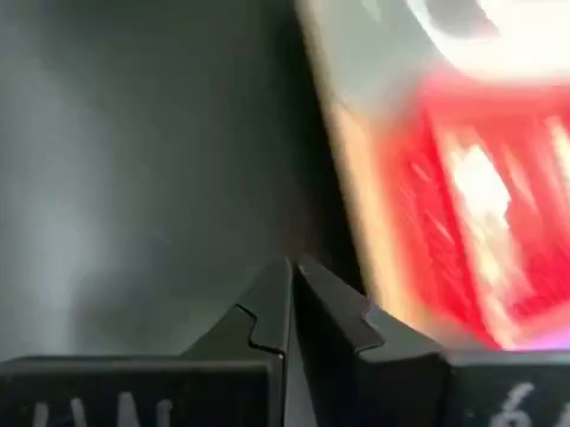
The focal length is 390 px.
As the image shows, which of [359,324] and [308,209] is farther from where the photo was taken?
[308,209]

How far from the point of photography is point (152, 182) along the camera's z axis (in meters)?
0.222

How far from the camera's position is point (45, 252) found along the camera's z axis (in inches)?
7.74

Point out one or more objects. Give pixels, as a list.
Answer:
- shelf [369,214]

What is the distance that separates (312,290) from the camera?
0.271 feet

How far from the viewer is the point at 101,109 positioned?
21.7cm

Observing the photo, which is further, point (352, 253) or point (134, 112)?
point (352, 253)

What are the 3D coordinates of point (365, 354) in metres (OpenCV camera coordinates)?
(0.012, 0.021, 0.058)

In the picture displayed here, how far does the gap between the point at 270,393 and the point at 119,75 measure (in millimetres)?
229

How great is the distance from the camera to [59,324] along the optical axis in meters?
0.195

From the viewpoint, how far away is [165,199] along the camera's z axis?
0.223 metres

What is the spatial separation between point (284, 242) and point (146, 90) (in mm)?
125

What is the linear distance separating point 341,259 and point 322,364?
0.186 m

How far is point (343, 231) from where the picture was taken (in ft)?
0.864

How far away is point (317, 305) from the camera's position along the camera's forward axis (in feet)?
0.255

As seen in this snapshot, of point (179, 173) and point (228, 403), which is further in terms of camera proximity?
point (179, 173)

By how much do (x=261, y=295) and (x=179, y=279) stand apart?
0.153 m

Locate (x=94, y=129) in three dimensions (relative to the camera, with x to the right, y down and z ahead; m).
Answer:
(-0.109, -0.048, 0.214)
